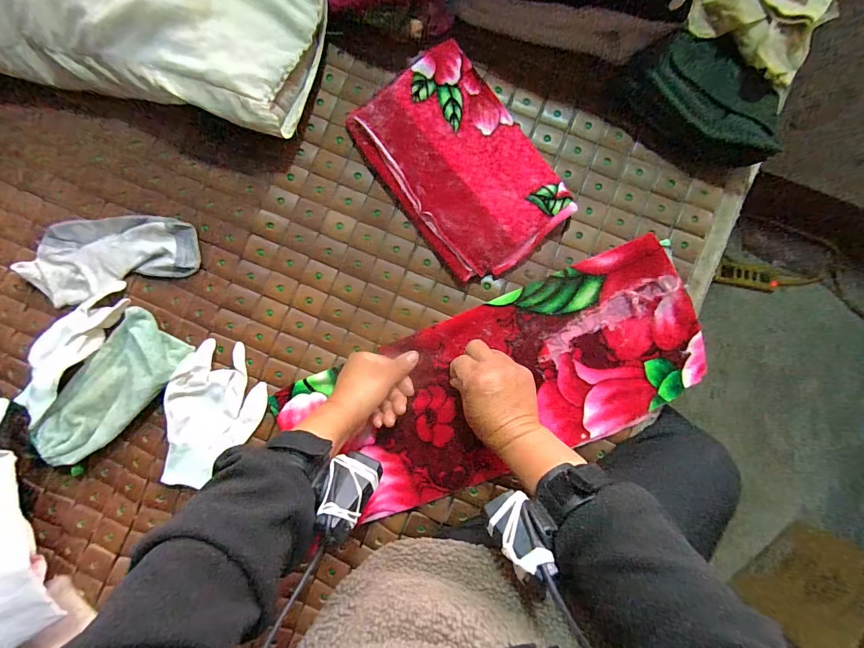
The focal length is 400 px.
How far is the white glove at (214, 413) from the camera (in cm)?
44.1
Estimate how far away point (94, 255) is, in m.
0.461
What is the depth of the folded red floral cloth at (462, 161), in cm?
44.1
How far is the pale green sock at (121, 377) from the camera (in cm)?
45.2
